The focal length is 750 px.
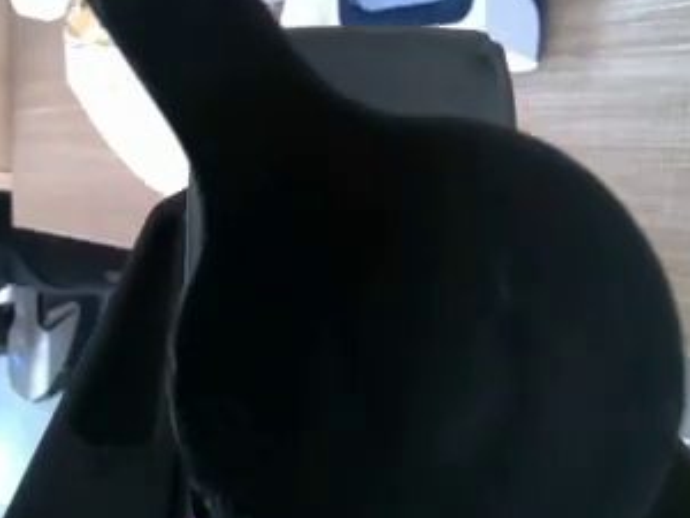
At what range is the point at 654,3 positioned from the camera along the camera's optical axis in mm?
344

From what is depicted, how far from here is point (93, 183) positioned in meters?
0.687

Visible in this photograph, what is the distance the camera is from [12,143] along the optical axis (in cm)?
81.6

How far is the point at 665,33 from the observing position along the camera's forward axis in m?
0.341

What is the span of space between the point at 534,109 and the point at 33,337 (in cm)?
185.9

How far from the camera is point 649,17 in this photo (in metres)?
0.345

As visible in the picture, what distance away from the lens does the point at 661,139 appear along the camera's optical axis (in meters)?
0.342

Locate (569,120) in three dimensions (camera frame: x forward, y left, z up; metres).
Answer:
(0.370, -0.105, 0.066)

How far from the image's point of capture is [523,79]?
386mm

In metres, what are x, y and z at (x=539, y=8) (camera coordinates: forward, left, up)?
(0.376, -0.093, 0.122)

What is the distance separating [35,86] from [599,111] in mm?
623

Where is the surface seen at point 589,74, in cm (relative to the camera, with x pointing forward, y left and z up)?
(36.3, -11.2, 8.6)

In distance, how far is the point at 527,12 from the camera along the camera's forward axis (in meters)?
0.369

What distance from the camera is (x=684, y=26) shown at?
0.336m
